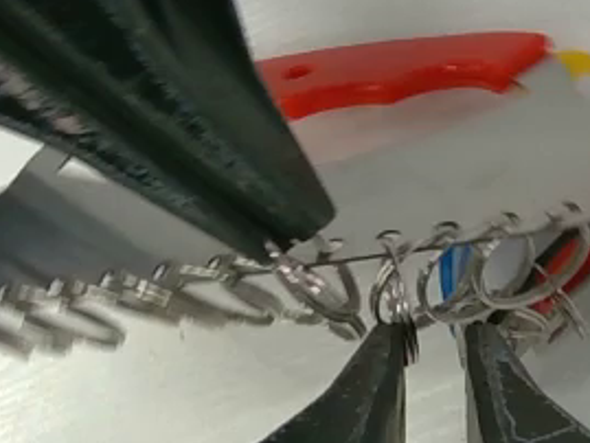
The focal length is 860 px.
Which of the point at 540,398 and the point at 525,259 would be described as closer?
the point at 540,398

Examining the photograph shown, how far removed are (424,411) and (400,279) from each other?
71 mm

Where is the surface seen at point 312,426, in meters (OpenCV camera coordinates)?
(0.002, 0.023, 0.097)

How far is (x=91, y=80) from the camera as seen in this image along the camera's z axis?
0.108m

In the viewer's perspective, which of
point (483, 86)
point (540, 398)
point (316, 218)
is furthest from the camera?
point (483, 86)

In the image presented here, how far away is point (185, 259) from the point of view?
5.84 inches

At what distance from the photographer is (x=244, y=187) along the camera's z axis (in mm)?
123

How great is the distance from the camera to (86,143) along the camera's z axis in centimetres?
11.4

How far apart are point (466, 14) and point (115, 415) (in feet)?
0.453

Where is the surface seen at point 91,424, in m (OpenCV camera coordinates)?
(-0.053, 0.054, 0.237)

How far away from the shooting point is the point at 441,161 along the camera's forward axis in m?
0.154

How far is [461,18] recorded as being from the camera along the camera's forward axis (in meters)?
0.213

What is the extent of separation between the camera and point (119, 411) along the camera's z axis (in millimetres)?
234

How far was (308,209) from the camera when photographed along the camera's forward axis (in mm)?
130

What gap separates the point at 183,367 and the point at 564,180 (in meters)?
0.122

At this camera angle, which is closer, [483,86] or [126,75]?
[126,75]

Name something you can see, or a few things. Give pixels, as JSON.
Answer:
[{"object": "red curved band", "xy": [404, 69]}]

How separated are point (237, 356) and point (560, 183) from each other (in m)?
0.108
